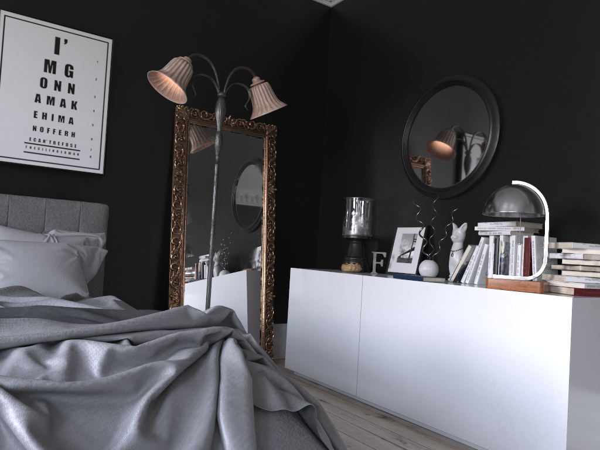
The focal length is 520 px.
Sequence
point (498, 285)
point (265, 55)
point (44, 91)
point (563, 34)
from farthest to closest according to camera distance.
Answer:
point (265, 55)
point (44, 91)
point (563, 34)
point (498, 285)

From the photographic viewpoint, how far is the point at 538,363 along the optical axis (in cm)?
252

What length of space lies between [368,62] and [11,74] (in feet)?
9.53

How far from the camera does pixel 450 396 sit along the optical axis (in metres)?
2.94

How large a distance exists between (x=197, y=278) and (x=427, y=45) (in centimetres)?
265

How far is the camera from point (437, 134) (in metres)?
3.96

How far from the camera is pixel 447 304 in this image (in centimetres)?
300

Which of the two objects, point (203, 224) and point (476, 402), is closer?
point (476, 402)

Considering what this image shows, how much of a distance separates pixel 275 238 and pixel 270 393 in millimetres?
3219

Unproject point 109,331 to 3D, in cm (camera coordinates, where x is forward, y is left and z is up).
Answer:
(175, 64, -32)

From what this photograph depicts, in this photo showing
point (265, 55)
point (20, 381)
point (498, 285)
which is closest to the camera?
point (20, 381)

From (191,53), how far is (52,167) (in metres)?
1.53

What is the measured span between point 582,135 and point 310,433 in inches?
96.1

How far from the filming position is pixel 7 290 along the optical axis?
104 inches

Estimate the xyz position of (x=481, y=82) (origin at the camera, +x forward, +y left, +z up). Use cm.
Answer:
(366, -128, 107)

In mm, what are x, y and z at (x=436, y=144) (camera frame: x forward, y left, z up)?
(3966, -1045, 694)

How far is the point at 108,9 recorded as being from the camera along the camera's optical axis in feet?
13.3

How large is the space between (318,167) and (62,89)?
2405 mm

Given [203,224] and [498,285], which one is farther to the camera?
[203,224]

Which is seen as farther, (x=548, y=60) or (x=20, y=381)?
(x=548, y=60)

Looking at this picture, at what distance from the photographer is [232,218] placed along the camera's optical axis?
4.56 meters

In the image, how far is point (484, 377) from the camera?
2764 millimetres

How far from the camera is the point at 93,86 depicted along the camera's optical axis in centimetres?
396
